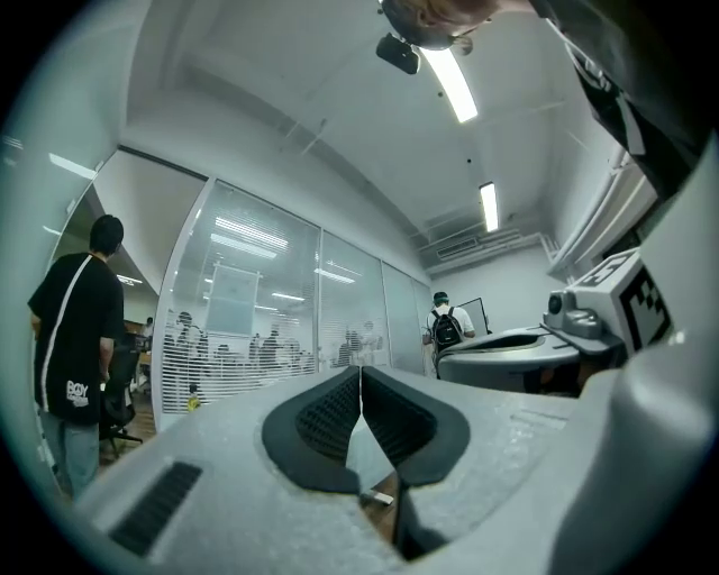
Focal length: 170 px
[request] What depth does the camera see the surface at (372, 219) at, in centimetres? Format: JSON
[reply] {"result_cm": 238.5}
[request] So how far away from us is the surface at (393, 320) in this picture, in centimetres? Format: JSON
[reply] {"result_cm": 224.3}
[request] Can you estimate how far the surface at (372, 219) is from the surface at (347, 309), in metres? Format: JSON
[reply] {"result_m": 1.430}
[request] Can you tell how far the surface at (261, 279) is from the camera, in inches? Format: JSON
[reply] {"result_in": 43.5}
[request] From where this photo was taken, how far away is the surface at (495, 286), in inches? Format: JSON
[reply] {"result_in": 113.0}
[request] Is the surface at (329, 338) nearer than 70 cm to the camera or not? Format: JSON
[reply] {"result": false}
